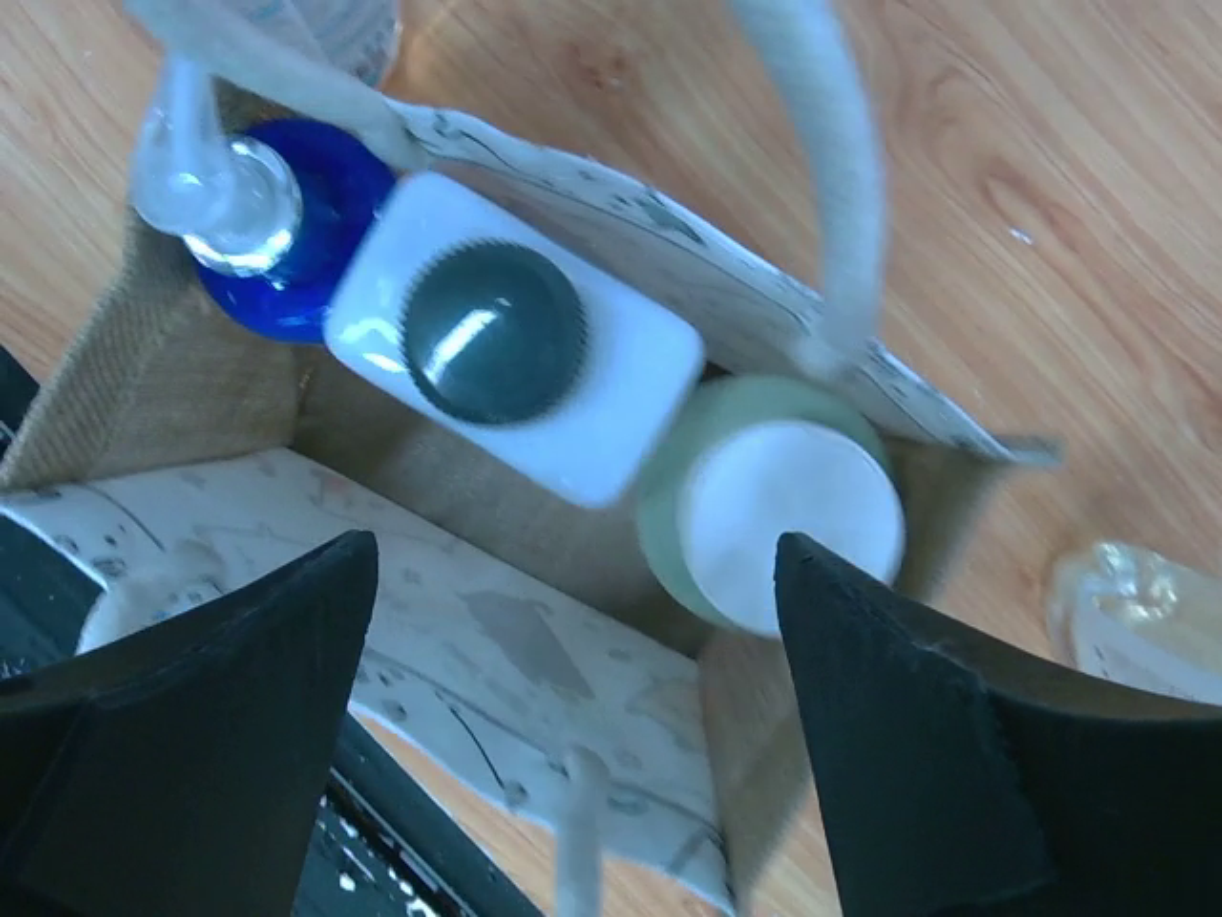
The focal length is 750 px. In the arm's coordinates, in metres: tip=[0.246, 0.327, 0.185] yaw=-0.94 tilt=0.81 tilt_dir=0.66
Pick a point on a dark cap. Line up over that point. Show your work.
Dark cap: pixel (493, 331)
Where the gripper would land: (604, 477)
Gap right in the picture ≈ -0.013 m
Gap up in the picture ≈ 0.043 m
Picture right, in the arm's axes = (cos(yaw), sin(yaw)) = (cos(-0.94), sin(-0.94)) = (0.590, -0.808)
Picture up, in the arm's axes = (-sin(yaw), cos(yaw)) = (0.808, 0.590)
Move = gap right × picture right + gap up × picture up = -0.013 × (0.590, -0.808) + 0.043 × (0.808, 0.590) = (0.027, 0.036) m
New position = tip + move = (0.246, 0.327) + (0.027, 0.036) = (0.273, 0.363) m
Distance to move = √(0.027² + 0.036²) = 0.045 m
Lined up to begin with (within 0.02 m)? 0.045 ≥ 0.02, so no
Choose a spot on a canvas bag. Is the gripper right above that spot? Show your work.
Canvas bag: pixel (461, 640)
Where the gripper would land: (604, 477)
Gap right in the picture ≈ -0.041 m
Gap up in the picture ≈ -0.043 m
Picture right, in the arm's axes = (cos(yaw), sin(yaw)) = (cos(-0.94), sin(-0.94)) = (0.590, -0.808)
Picture up, in the arm's axes = (-sin(yaw), cos(yaw)) = (0.808, 0.590)
Move = gap right × picture right + gap up × picture up = -0.041 × (0.590, -0.808) + (-0.043) × (0.808, 0.590) = (-0.059, 0.008) m
New position = tip + move = (0.246, 0.327) + (-0.059, 0.008) = (0.187, 0.335) m
Distance to move = √((-0.059)² + 0.008²) = 0.060 m
Lined up (within 0.02 m)? 0.060 ≥ 0.02, so no
